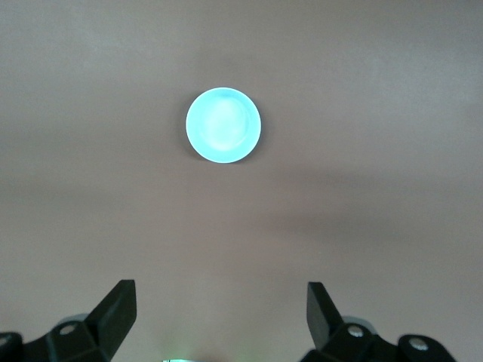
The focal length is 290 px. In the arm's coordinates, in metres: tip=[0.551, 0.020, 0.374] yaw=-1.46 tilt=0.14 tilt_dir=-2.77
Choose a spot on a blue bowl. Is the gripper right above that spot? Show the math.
Blue bowl: pixel (223, 124)
Going straight down, the gripper lands at: (227, 163)
Error right in the image: about -0.005 m
Error up in the image: about 0.069 m
Image right, in the arm's axes = (cos(yaw), sin(yaw)) = (cos(-1.46), sin(-1.46)) = (0.111, -0.994)
Image up, in the arm's axes = (-sin(yaw), cos(yaw)) = (0.994, 0.111)
Move = error right * image right + error up * image up = -0.005 * (0.111, -0.994) + 0.069 * (0.994, 0.111) = (0.068, 0.013) m
Target = tip + move = (0.551, 0.020) + (0.068, 0.013) = (0.619, 0.033) m
Length of the move = sqrt(0.068^2 + 0.013^2) = 0.069 m
Lined up (within 0.02 m)? 0.069 >= 0.02, so no
